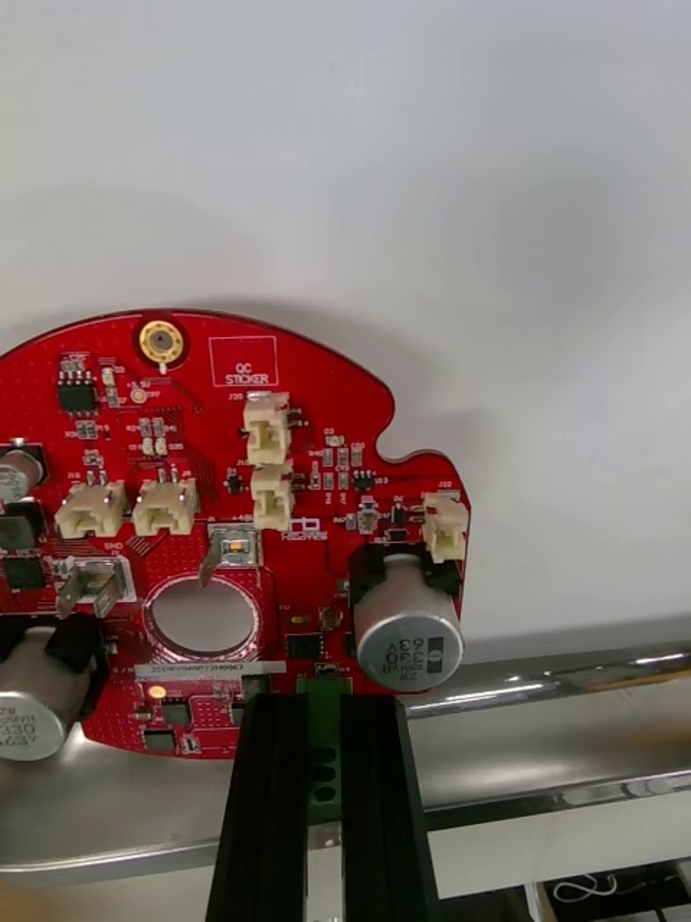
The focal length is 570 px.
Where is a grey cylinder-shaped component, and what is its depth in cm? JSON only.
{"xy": [402, 631], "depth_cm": 8.5}
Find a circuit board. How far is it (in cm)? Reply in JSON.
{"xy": [143, 455], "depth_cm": 8.7}
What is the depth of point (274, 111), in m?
0.082
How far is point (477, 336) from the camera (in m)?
0.104
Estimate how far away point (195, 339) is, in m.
0.079
